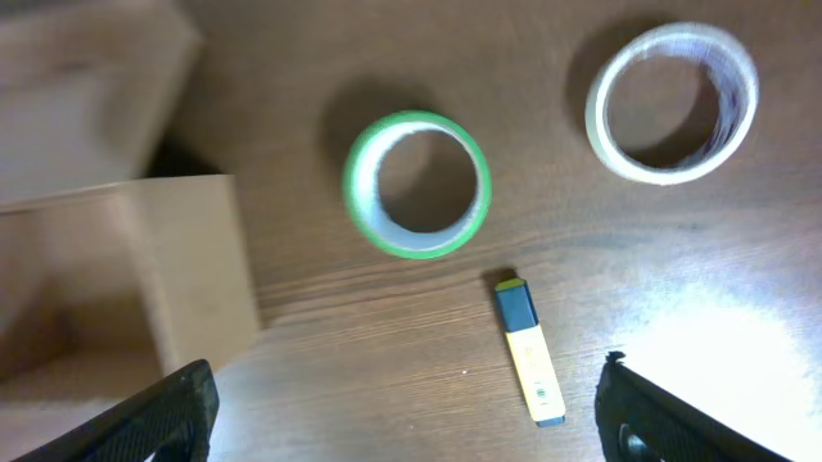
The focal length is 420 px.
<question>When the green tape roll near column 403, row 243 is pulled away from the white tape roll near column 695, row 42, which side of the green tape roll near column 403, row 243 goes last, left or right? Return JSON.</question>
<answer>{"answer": "right"}</answer>
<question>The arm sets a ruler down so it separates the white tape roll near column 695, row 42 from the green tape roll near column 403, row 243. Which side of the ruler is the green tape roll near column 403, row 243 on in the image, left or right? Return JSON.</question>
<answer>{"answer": "left"}</answer>
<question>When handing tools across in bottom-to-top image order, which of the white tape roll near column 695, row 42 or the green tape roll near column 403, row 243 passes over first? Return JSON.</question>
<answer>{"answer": "the green tape roll"}</answer>
